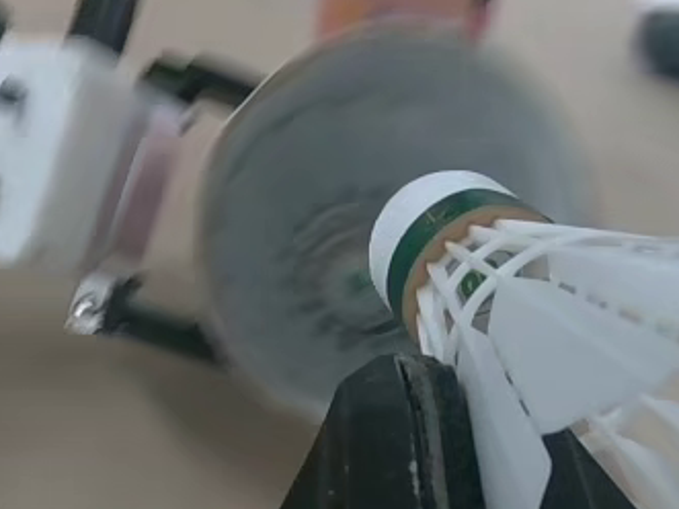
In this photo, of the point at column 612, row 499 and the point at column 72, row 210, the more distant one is the point at column 72, row 210.
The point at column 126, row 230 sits 20.1 cm from the camera.
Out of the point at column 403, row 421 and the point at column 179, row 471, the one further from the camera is the point at column 179, row 471.
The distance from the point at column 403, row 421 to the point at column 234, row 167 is 11.2 cm.
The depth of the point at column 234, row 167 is 17.2 cm.
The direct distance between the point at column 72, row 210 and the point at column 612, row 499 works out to 15.1 cm.
